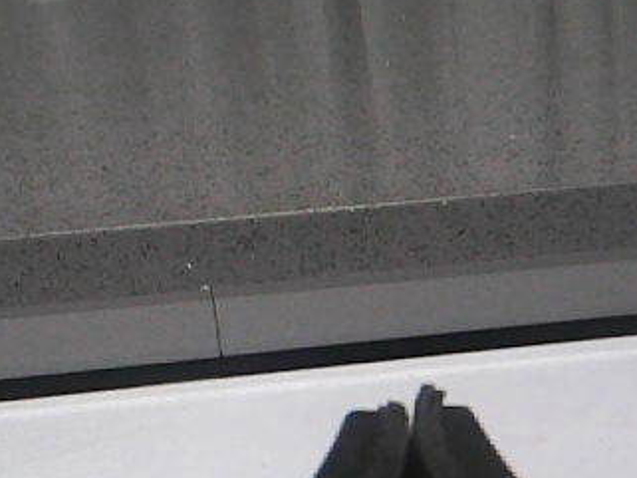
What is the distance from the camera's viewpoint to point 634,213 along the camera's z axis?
50.1 cm

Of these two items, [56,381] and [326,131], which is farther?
[326,131]

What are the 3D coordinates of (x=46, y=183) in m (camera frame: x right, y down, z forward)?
(-0.156, -0.032, 0.581)

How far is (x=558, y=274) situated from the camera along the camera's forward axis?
52.8cm

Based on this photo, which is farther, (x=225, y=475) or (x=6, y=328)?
(x=6, y=328)

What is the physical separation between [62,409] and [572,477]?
273 mm

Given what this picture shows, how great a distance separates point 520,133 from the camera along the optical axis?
579 millimetres

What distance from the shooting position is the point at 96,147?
2.083 ft

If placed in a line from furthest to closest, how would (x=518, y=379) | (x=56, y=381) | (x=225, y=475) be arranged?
1. (x=56, y=381)
2. (x=518, y=379)
3. (x=225, y=475)

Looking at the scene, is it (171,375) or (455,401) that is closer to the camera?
(455,401)

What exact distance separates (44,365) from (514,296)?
0.26m

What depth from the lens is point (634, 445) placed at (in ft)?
1.49

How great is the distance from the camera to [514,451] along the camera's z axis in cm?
46.1

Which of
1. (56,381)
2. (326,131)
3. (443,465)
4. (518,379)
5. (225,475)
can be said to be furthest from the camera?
(326,131)

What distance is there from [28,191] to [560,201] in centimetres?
29.8

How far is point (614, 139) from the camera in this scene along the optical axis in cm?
55.2

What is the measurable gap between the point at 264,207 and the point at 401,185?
0.244 ft

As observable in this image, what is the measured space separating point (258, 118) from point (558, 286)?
9.48 inches

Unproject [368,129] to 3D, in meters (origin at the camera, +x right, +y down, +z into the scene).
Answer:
(0.031, -0.069, 0.616)

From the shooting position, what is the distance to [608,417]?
474 mm

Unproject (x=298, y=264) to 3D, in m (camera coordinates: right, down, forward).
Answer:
(-0.010, 0.014, 0.517)

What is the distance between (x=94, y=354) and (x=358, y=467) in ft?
1.53

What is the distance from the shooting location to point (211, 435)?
502 mm
